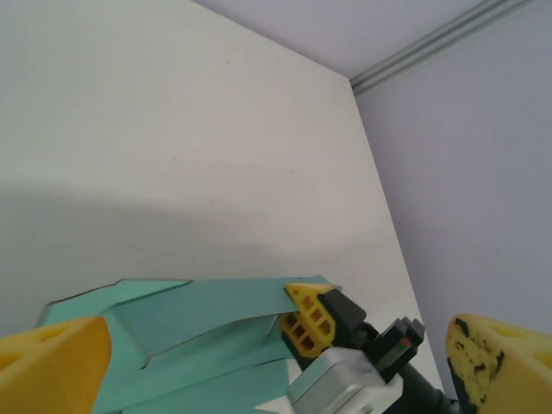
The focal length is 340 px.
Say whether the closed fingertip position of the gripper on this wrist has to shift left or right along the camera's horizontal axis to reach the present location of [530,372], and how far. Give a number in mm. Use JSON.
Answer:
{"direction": "right", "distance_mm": 46}

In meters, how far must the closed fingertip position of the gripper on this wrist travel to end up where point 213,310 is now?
0.123

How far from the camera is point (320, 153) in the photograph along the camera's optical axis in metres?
0.571

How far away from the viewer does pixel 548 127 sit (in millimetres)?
592

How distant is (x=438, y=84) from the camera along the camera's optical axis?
0.715 meters

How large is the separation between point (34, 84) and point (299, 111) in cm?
38.1

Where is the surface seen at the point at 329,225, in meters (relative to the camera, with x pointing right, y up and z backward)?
(0.087, -0.029, -0.525)

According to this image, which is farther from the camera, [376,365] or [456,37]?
[456,37]

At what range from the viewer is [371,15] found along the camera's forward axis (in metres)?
0.580

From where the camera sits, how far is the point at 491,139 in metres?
0.649

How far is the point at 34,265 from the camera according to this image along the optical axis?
0.745 ft

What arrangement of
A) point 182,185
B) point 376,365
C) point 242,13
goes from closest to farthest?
1. point 376,365
2. point 182,185
3. point 242,13

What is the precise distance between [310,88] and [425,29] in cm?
29.0

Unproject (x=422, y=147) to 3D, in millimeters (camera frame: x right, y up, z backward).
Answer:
(326, 129, -735)

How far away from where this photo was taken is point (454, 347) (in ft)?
0.290

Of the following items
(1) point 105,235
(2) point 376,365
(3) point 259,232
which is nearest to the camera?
(2) point 376,365

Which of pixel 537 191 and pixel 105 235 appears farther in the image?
pixel 537 191

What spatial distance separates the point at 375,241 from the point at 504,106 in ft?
1.169

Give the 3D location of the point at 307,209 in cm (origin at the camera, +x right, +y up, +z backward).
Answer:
(5.0, -0.3, -49.4)

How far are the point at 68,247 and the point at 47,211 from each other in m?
0.030

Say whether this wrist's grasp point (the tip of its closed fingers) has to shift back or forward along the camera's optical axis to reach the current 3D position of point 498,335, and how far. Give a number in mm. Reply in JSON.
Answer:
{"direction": "back", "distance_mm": 17}

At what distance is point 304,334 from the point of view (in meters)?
0.275

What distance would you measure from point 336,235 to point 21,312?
0.414m

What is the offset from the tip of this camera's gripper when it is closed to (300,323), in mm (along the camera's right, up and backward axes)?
(21, -62, -187)

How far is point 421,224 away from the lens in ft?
2.406

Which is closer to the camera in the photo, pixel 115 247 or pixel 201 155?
pixel 115 247

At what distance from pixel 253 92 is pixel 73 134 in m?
0.264
